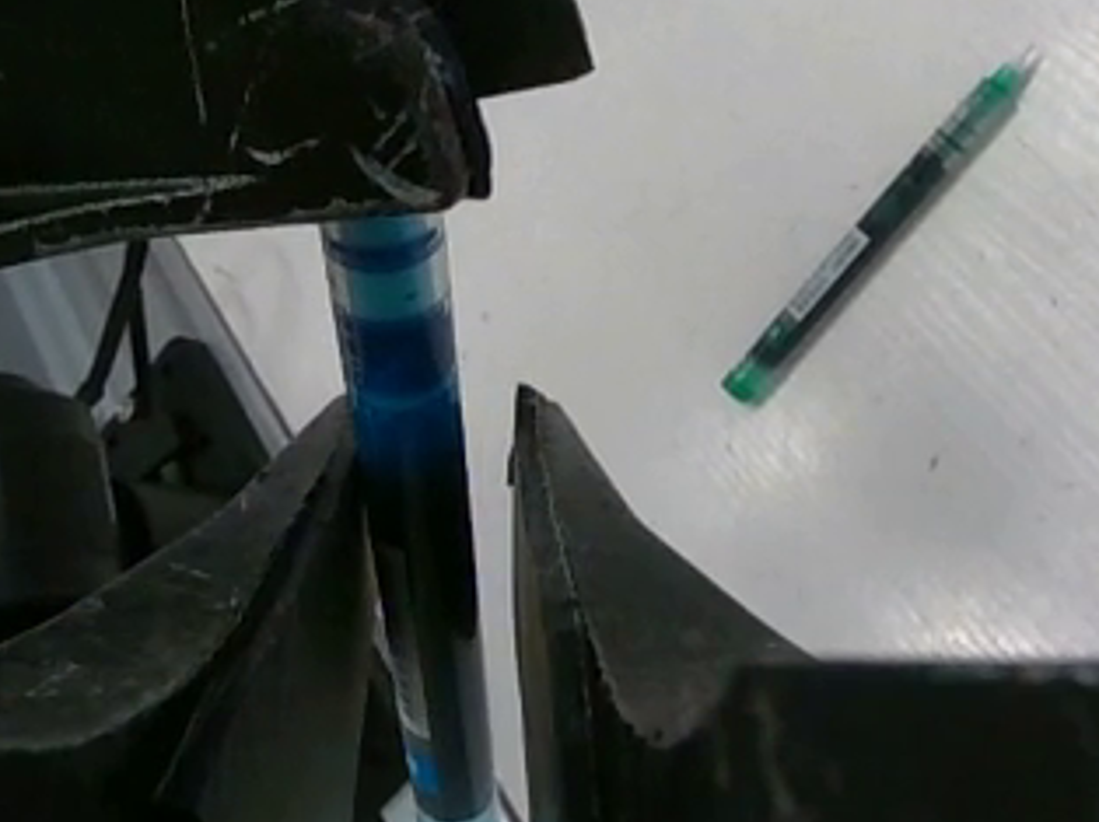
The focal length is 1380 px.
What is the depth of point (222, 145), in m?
0.096
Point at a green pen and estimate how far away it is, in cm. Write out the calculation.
Location: (992, 106)
Opposite edges: (737, 396), (1034, 51)
Size in the image = √((1034 − 737)² + (396 − 51)²) = 455 px
True size ≈ 12.2 cm
Depth = focal length × true size / size in the image = 1380 × 12.2 / 455 = 37.0 cm
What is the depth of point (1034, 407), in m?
0.343
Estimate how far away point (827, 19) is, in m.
0.405
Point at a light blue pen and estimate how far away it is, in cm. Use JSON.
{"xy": [383, 267], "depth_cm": 11.2}
